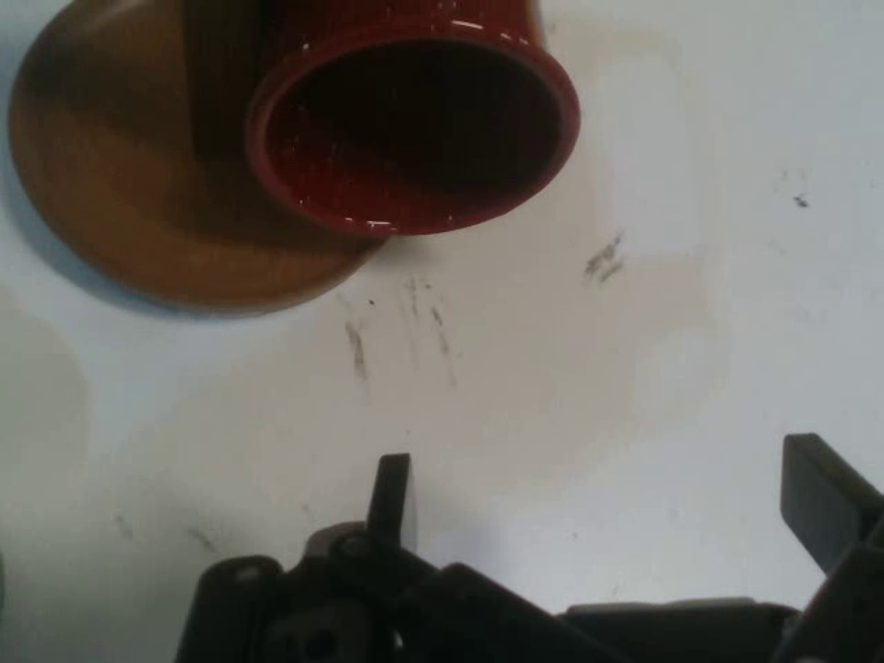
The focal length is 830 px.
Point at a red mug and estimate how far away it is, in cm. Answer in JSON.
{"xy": [406, 116], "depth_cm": 30.4}
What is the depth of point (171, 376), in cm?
28.5
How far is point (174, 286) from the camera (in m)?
0.29
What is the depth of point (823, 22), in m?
0.41
